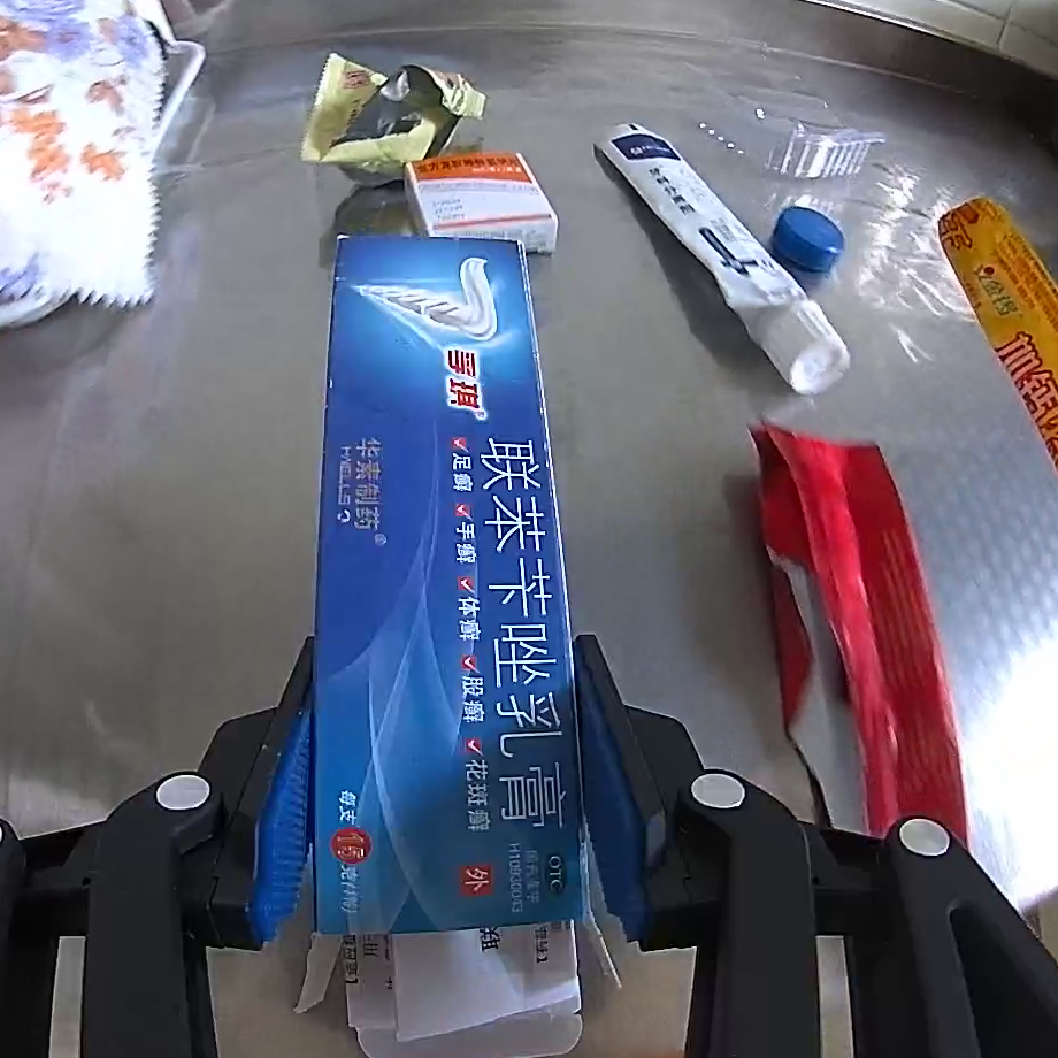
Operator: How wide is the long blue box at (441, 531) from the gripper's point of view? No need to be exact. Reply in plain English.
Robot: To fit around the long blue box at (441, 531), the fingers should spread 4 cm.
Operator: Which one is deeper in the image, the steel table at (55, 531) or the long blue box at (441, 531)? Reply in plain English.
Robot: Between the long blue box at (441, 531) and the steel table at (55, 531), the more distant from the lens is the steel table.
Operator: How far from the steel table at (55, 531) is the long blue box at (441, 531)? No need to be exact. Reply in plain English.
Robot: The long blue box at (441, 531) and the steel table at (55, 531) sit about 15 cm from each other.
